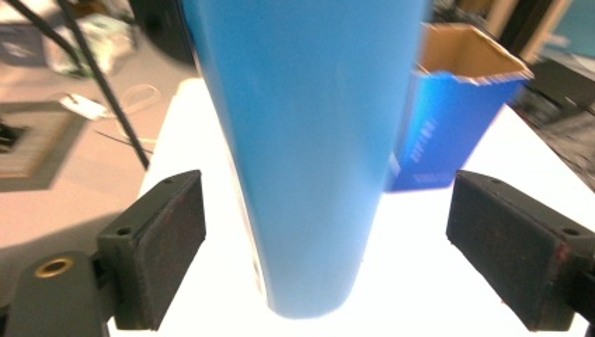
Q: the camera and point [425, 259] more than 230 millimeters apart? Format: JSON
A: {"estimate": true}
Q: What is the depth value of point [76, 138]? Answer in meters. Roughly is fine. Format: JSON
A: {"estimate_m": 1.34}
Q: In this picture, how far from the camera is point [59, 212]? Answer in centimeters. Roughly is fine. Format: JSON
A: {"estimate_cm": 108}
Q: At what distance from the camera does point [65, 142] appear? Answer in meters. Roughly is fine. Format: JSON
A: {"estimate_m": 1.32}
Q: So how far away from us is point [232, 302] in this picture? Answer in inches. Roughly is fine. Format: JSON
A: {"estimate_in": 11}
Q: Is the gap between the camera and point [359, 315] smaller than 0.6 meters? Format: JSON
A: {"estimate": true}
